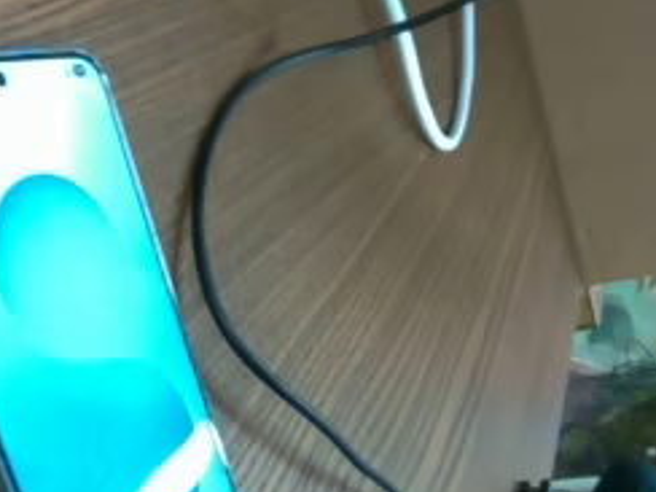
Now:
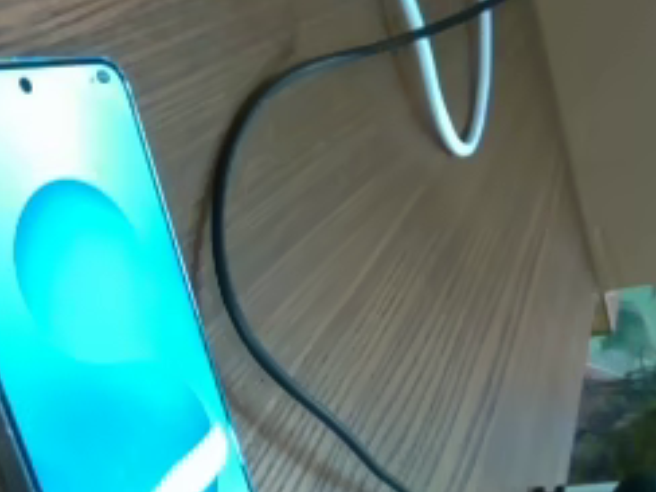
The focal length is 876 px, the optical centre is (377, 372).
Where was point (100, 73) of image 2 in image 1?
[77, 67]
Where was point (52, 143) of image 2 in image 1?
[28, 138]
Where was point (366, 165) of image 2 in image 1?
[349, 159]
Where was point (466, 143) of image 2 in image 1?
[449, 137]
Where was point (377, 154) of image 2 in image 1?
[360, 148]
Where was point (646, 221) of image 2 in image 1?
[630, 215]
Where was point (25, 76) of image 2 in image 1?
out of view
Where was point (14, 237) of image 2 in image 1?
out of view
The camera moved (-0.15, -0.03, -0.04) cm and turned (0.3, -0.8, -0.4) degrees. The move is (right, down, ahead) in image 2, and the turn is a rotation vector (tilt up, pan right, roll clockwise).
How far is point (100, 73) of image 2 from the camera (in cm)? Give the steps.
Match in image 1: (77, 67)
Lens distortion: small
With the camera's turn undone = (77, 67) rotated by (-0.3, 0.8, 0.4) degrees = (93, 72)
Shift in x = 93 − 100 = -7 px, too small to triangulate
Depth by eye ≈ 20.4 cm
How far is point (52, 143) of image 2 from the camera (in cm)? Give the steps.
Match in image 1: (28, 138)
Lens distortion: small
With the camera's turn undone = (28, 138) rotated by (-0.3, 0.8, 0.4) degrees = (44, 142)
Shift in x = 44 − 52 = -8 px, too small to triangulate
Depth by eye ≈ 18.8 cm
